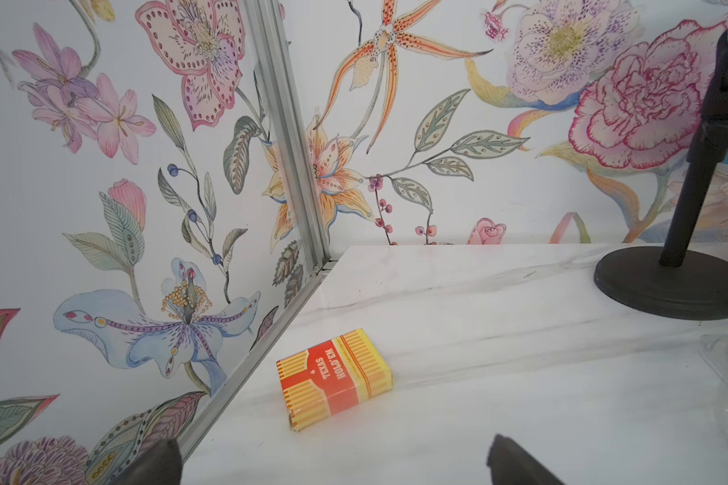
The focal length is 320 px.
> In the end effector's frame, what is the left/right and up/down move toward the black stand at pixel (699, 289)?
Right: 32.2 cm, down: 4.9 cm.
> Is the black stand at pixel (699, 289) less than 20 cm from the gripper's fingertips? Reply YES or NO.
NO.
